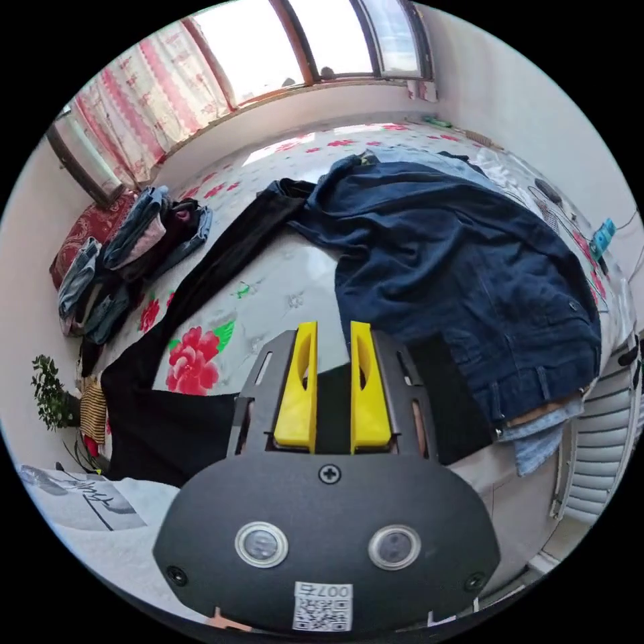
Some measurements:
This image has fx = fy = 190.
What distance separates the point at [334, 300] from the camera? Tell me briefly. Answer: About 34.2 centimeters from the camera.
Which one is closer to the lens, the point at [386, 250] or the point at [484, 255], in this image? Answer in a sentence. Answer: The point at [484, 255] is closer.
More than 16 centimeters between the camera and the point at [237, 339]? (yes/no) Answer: Yes.
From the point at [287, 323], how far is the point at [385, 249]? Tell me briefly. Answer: 24.1 centimeters or so.
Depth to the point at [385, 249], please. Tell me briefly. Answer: Looks like 34.6 centimeters.
